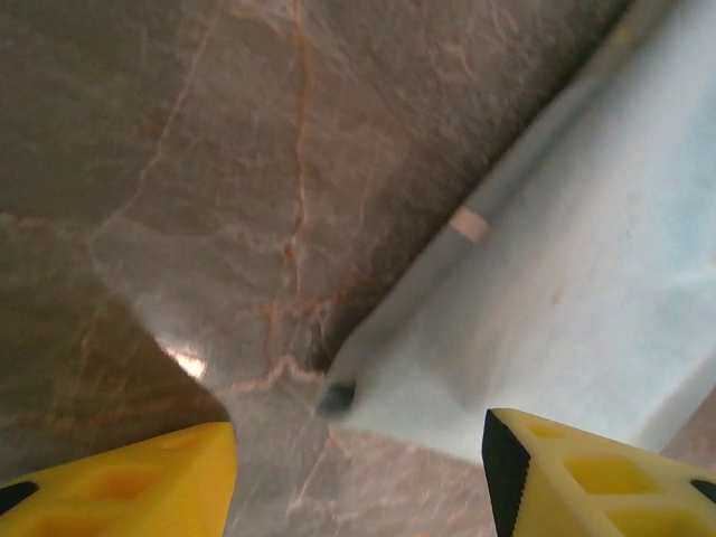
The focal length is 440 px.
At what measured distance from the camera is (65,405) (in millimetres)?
73

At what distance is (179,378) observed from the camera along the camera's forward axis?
81 mm

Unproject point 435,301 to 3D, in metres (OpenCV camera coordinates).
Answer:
(0.017, 0.007, 0.090)

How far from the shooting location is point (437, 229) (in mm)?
95

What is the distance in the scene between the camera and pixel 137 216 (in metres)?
0.064

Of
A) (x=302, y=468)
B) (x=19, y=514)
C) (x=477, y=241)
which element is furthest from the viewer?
(x=302, y=468)

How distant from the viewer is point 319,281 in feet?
0.282

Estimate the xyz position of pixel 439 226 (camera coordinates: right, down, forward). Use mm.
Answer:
(19, -9, 95)

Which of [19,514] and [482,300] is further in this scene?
[482,300]

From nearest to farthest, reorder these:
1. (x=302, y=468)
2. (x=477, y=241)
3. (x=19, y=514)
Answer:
(x=19, y=514), (x=477, y=241), (x=302, y=468)

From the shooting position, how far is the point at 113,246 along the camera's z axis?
6.4 cm

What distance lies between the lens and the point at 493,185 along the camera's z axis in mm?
91

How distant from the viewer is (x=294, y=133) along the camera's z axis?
0.069m

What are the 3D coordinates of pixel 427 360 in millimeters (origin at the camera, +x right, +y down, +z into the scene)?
(16, 19, 92)

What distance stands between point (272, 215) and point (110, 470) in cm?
4.7

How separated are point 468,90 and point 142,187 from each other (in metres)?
0.058

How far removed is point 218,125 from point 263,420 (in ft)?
0.213

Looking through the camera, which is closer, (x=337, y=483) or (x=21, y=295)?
(x=21, y=295)

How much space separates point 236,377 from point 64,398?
0.029m

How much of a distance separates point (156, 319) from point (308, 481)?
0.232 feet

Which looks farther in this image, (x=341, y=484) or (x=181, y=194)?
(x=341, y=484)

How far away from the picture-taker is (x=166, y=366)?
79mm

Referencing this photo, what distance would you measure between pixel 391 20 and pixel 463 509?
192mm
